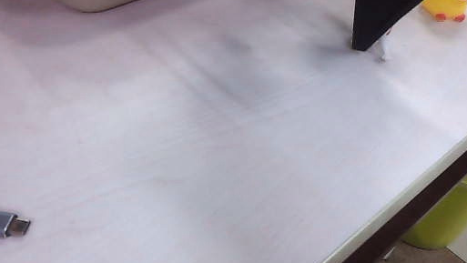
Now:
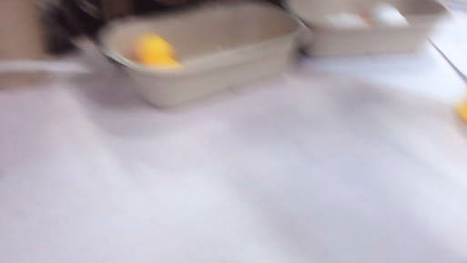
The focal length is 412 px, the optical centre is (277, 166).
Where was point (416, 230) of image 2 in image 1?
[375, 137]
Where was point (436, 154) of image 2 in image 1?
[400, 54]
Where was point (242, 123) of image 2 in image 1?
[181, 26]
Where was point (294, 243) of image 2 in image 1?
[239, 157]
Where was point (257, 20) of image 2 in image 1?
out of view
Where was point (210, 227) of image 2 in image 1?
[142, 145]
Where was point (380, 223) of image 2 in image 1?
[335, 131]
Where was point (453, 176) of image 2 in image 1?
[418, 77]
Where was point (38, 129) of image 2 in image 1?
out of view
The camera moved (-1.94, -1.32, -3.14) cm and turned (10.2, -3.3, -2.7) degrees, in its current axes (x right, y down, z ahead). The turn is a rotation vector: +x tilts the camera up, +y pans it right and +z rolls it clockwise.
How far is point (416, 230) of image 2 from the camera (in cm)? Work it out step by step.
In image 1: (375, 137)
Lens distortion: small
Without the rotation = (375, 137) rotated by (-10.2, 3.3, 2.7) degrees = (401, 216)
Parallax in x = 401 − 416 = -15 px
Pixels from centre = 401 − 277 = 124 px
Depth = (focal length × move right − pixels from centre × move ahead) / parallax = (412 × (-1.94) − 124 × (-3.14)) / (-15) = (-799.28 − (-389.36)) / (-15) = -409.92 / (-15) = 27.3 cm
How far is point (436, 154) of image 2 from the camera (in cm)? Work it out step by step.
In image 1: (400, 54)
Lens distortion: small
Without the rotation = (400, 54) rotated by (-10.2, 3.3, 2.7) degrees = (426, 135)
Parallax in y = 135 − 154 = -19 px
Pixels from centre = 135 − 166 = -31 px
Depth = (focal length × move down − pixels from centre × move ahead) / parallax = (412 × (-1.32) − (-31) × (-3.14)) / (-19) = (-543.84 − 97.34) / (-19) = -641.18 / (-19) = 33.7 cm
